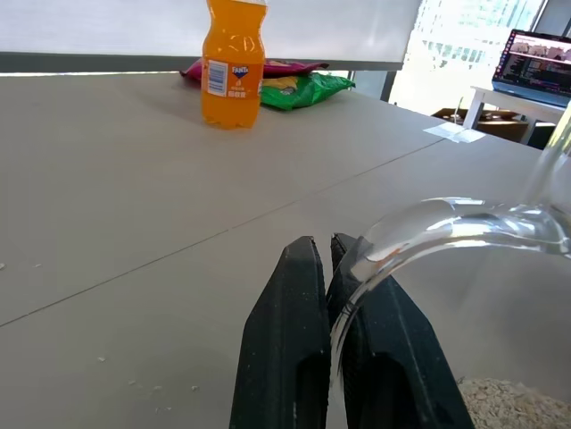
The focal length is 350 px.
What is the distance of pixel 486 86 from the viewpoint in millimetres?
1197

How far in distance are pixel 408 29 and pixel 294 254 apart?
63.58 inches

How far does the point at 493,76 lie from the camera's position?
1286 millimetres

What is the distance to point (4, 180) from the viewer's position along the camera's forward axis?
8.83 inches

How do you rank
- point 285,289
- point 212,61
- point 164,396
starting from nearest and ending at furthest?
point 285,289, point 164,396, point 212,61

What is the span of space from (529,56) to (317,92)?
108.6 centimetres

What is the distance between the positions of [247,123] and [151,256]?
0.237 metres

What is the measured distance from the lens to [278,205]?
253 millimetres

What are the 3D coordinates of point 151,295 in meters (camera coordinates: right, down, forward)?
(-0.062, 0.036, 0.160)

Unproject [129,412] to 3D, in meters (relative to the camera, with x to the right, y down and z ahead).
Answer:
(-0.052, 0.064, 0.114)

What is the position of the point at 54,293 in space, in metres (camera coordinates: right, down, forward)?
(-0.102, 0.034, 0.153)

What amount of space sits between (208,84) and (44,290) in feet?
0.862

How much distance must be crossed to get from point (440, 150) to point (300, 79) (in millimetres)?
222

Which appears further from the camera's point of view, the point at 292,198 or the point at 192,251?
the point at 292,198

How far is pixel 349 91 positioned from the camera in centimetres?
67.7

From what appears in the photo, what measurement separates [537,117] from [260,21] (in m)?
1.063

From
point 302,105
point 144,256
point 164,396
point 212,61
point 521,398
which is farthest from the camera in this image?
point 302,105

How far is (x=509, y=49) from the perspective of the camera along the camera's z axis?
1.229 metres

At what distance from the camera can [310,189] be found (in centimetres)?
28.3

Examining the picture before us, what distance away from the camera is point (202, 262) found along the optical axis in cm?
18.5

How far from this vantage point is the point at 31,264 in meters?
0.166

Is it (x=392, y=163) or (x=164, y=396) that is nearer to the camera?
(x=164, y=396)
